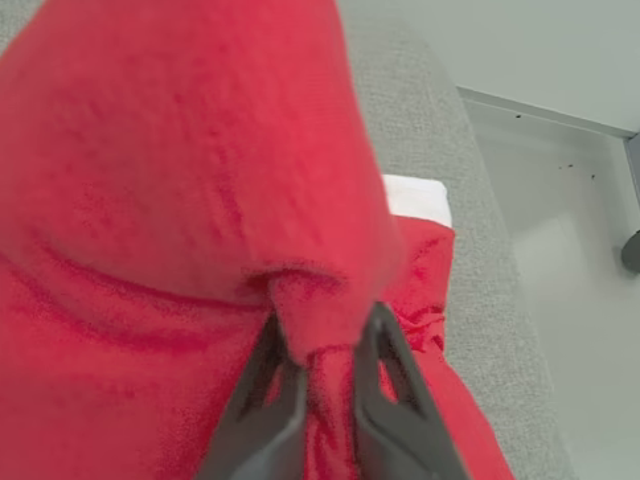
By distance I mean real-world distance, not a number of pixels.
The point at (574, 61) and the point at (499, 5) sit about thirteen centimetres from each other.
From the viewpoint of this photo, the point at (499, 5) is seventy-six centimetres away.
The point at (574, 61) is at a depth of eighty-one centimetres.
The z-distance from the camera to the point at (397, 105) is thirty-seven centimetres.
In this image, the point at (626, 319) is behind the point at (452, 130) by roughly forty-three centimetres.
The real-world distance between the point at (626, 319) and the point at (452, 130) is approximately fifty-five centimetres.
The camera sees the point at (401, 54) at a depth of thirty-nine centimetres.
